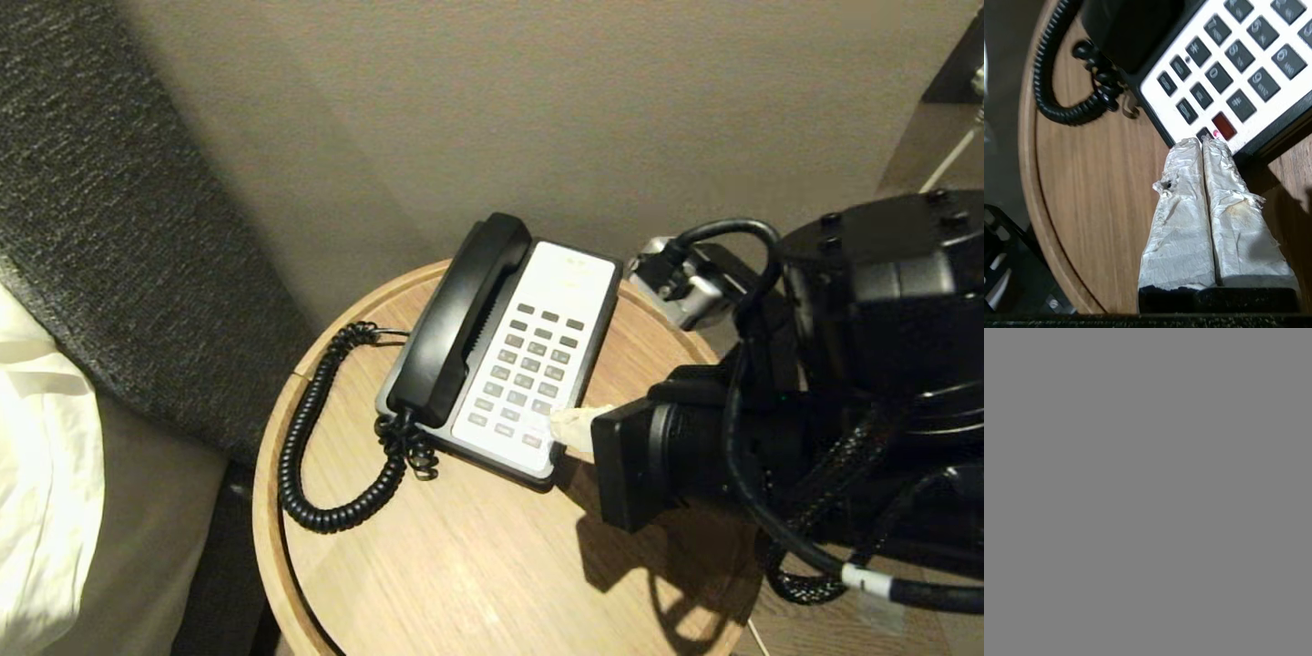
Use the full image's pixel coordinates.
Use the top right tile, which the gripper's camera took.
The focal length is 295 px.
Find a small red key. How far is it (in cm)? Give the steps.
Position in the image: (1224, 126)
Edges: (1216, 115), (1231, 137)
Span in the image = sqrt((1231 - 1216)^2 + (137 - 115)^2) = 27 px
Actual span ≈ 1.5 cm
Depth = focal length * actual span / span in the image = 295 * 1.5 / 27 = 16.4 cm
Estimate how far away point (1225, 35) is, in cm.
15.3
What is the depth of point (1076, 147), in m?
0.262
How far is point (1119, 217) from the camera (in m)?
0.239
